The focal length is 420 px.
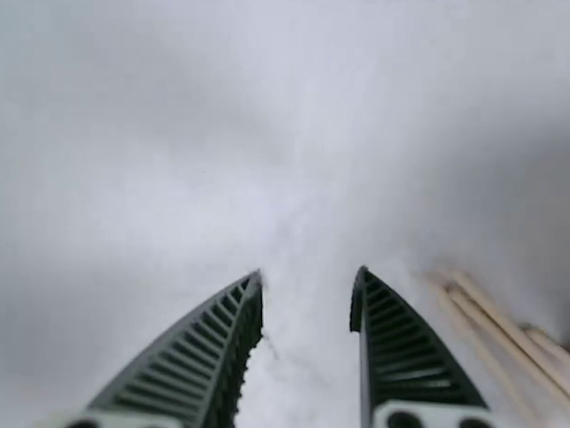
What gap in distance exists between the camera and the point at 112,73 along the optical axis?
0.18m

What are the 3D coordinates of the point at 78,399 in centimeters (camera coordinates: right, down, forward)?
(-10.3, 9.2, 21.0)

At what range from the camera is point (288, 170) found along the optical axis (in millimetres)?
185

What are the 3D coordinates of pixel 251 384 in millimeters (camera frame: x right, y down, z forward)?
(-16, 83, 205)

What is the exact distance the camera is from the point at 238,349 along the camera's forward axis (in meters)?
0.10

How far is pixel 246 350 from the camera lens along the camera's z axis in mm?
110

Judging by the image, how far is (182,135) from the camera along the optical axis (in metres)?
0.18

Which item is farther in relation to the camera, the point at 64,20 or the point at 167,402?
the point at 64,20

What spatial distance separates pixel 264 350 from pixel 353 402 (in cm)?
5.0

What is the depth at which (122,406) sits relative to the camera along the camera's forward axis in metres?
0.08

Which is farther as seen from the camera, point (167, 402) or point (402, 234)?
point (402, 234)

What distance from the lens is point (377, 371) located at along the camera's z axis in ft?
0.29

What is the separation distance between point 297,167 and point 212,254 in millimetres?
56

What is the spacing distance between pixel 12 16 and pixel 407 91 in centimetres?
17.0

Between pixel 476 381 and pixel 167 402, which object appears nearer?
pixel 167 402

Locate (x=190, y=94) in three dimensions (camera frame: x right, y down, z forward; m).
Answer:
(-0.041, -0.051, 0.180)

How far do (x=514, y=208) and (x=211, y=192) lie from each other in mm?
134

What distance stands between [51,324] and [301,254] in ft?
0.41

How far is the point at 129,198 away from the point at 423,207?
13.2 cm

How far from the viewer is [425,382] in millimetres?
85

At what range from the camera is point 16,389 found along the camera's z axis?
0.685ft
